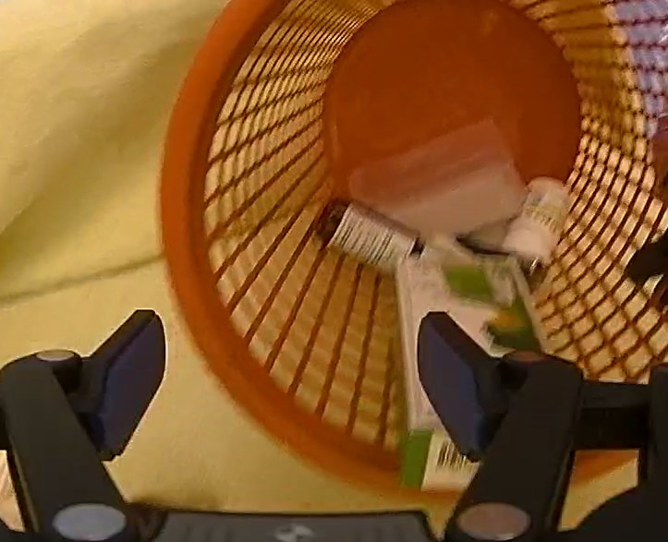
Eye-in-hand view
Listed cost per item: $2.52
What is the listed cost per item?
The listed cost per item is $2.52.
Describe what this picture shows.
A black robotic gripper is positioned over an orange mesh basket holding small bottles, a green and white box and a pale packet, on a yellow cloth.
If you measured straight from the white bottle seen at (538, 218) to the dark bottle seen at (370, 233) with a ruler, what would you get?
approximately 8.0 cm
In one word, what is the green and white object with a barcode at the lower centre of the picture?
Box
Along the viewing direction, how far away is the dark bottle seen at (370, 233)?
approximately 31.1 cm
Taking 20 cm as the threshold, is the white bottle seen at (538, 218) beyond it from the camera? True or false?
true
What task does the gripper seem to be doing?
Picking or placing items in a container
